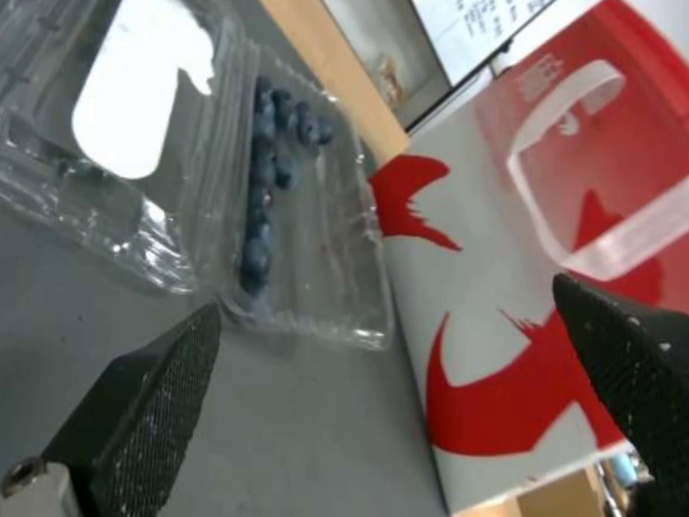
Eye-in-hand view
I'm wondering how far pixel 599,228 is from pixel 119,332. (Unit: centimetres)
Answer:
33.2
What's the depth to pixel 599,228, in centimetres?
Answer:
31.3
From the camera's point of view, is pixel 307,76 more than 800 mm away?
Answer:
no
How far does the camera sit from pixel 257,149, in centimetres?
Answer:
28.6
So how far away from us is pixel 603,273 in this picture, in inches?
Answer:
10.8
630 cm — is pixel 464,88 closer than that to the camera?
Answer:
yes
